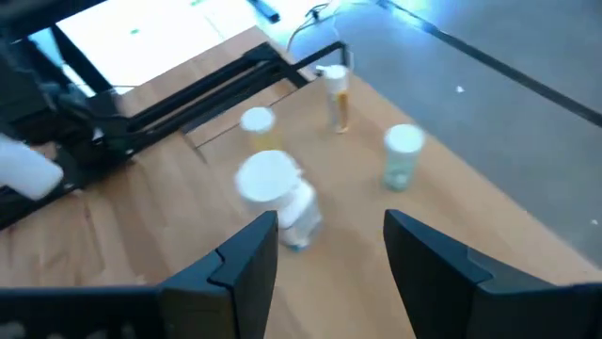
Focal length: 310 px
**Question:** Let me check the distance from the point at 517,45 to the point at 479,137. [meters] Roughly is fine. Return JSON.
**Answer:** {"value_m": 0.7}

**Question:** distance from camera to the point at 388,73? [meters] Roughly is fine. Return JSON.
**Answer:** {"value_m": 1.8}

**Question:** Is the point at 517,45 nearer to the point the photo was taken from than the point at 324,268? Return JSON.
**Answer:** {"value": false}

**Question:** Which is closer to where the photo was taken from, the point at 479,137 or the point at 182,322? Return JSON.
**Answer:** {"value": "point at 182,322"}

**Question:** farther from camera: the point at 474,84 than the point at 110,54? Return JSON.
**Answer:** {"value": false}

